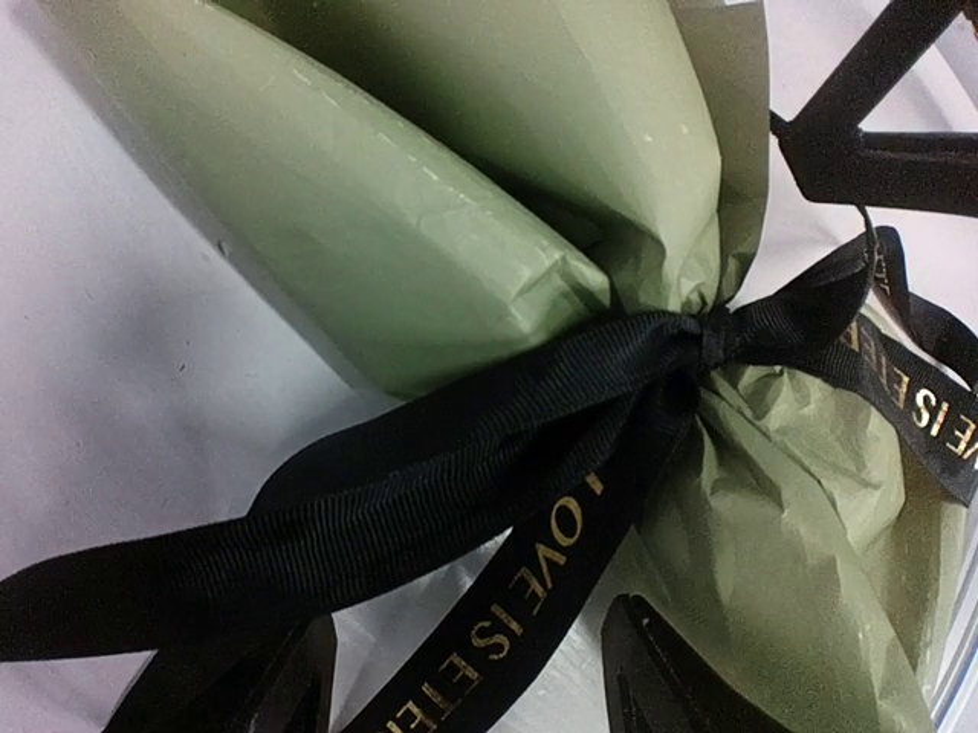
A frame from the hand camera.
Tell the distance of the fingers tips to the sage green paper at <799, 553>. Roughly is fine. Answer in a sentence. -> The gap between the jaw tips and the sage green paper at <799, 553> is about 0.06 m.
